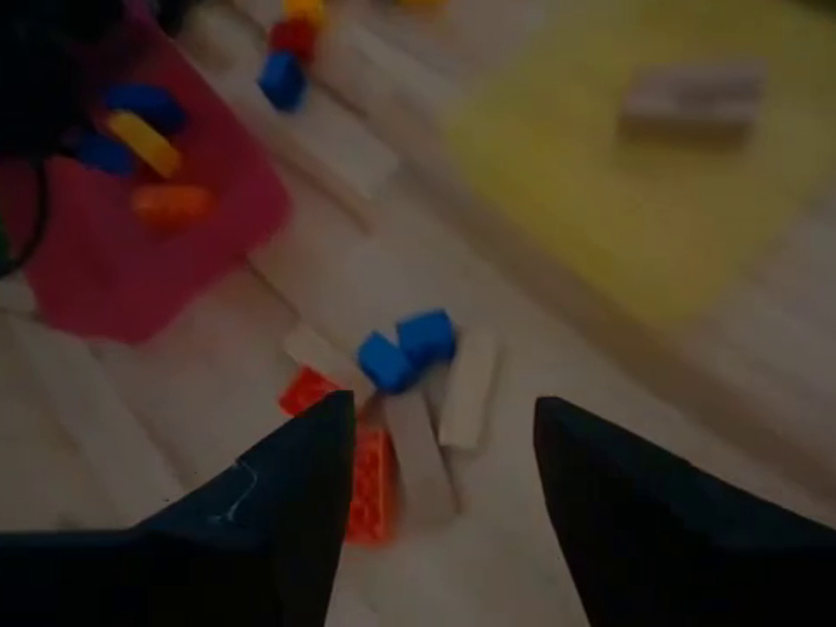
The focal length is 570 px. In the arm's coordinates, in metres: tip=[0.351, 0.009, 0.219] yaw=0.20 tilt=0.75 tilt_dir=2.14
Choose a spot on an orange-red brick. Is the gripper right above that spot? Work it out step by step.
Orange-red brick: at (370, 485)
Going straight down, the gripper lands at: (549, 478)
Offset right in the picture ≈ -0.098 m
Offset up in the picture ≈ -0.002 m
Picture right, in the arm's axes = (cos(yaw), sin(yaw)) = (cos(0.20), sin(0.20)) = (0.980, 0.199)
Picture up, in the arm's axes = (-sin(yaw), cos(yaw)) = (-0.199, 0.980)
Move = offset right × picture right + offset up × picture up = -0.098 × (0.980, 0.199) + (-0.002) × (-0.199, 0.980) = (-0.096, -0.021) m
Target = tip + move = (0.351, 0.009) + (-0.096, -0.021) = (0.255, -0.012) m
Distance to move = √((-0.096)² + (-0.021)²) = 0.098 m
Lined up (within 0.02 m)? 0.098 ≥ 0.02, so no
